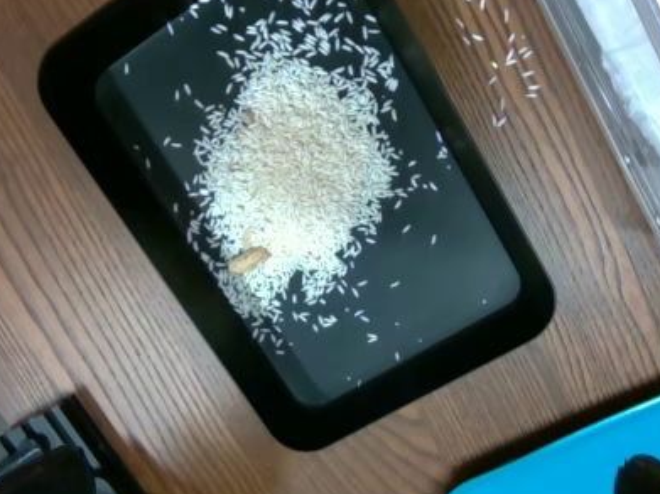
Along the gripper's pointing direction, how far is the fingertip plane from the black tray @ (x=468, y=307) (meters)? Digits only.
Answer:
0.235
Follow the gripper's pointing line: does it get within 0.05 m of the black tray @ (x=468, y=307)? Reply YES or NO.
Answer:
NO.
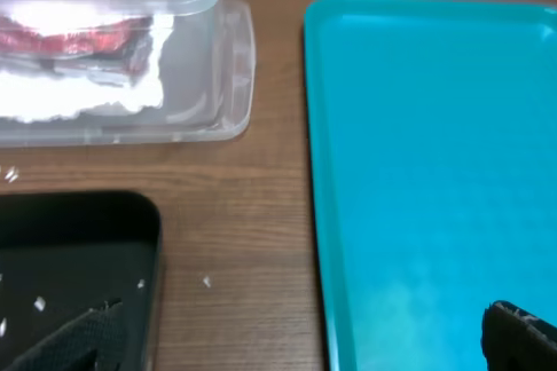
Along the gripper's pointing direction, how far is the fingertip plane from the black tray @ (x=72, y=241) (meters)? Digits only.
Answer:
0.108
